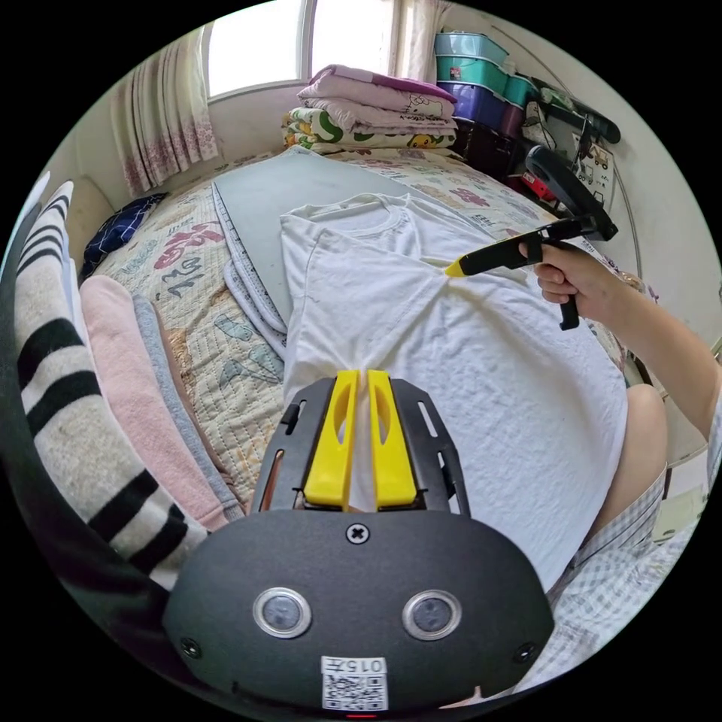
Q: Which of pixel [500, 422] and pixel [235, 210] is the camera farther from?
A: pixel [235, 210]
Q: Assess if pixel [493, 345] is at a larger distance from the camera than pixel [323, 223].
A: no
Q: Camera distance of pixel [518, 288] in centimetres? Just the number.
A: 46.9
Q: Please estimate how far pixel [500, 422] lies from pixel [323, 223]. Answer in centimetres. Just the number.
A: 68.7
Q: Quick one: depth of pixel [514, 378] in centimetres? Just the number.
A: 35.7
